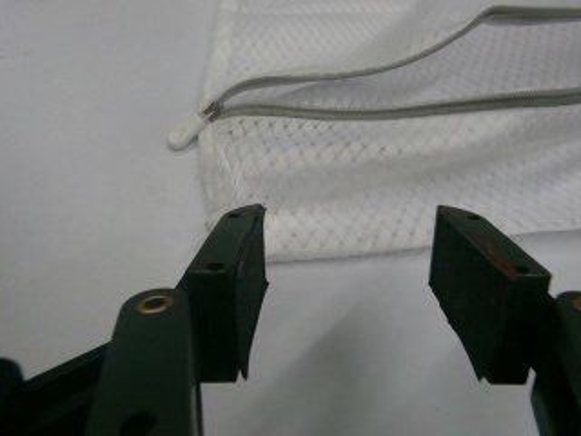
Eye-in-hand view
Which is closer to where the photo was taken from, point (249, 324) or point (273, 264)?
point (249, 324)
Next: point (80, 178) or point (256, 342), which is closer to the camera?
point (256, 342)
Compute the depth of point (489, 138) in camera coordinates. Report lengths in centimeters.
approximately 18.3 cm
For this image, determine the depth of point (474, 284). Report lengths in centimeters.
approximately 8.0 cm
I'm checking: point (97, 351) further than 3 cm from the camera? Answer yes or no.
yes
